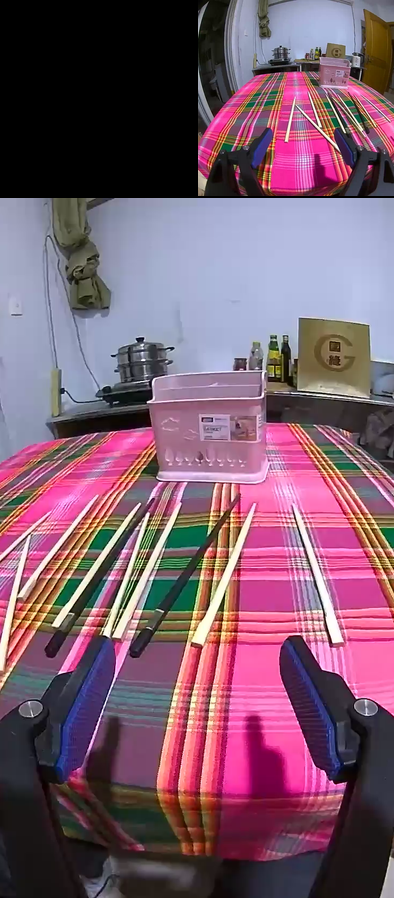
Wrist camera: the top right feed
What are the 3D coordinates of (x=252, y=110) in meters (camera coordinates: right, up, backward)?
(-0.141, -0.038, -0.275)

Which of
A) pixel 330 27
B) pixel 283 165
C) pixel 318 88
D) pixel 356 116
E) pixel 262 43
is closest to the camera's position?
pixel 283 165

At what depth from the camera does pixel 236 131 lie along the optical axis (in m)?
0.192

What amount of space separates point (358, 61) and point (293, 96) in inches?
54.69

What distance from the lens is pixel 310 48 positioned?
5.026 feet

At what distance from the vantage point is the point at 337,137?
0.308ft

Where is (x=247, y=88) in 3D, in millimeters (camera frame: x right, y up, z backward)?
(-266, 54, -458)

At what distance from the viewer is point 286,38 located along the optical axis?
1.476 metres

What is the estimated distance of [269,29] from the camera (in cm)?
137.4

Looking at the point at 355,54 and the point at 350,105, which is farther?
the point at 355,54

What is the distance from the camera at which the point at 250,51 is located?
3.727ft

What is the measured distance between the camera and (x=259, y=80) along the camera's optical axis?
570mm

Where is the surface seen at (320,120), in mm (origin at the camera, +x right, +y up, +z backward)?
(60, -56, -224)

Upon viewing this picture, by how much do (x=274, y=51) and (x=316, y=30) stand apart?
86.4 cm

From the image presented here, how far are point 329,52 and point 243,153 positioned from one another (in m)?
1.418

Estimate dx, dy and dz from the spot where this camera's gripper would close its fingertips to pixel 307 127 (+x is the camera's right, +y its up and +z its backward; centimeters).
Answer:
(1.7, -2.6, -7.6)

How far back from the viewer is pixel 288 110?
0.873ft

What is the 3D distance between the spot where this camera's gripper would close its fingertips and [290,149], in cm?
6.3

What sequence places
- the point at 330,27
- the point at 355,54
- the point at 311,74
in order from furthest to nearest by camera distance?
the point at 330,27 > the point at 355,54 > the point at 311,74

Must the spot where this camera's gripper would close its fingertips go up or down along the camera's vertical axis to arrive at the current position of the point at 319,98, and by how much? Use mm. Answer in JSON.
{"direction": "up", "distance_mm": 40}

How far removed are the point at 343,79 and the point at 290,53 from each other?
1.465 meters

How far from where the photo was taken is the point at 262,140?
81 millimetres

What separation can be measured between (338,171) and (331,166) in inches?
0.58

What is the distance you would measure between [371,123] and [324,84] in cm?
27.5

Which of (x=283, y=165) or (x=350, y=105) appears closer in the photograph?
(x=283, y=165)

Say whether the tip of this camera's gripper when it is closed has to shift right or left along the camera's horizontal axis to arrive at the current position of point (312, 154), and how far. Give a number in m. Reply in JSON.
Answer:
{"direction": "right", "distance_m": 0.020}
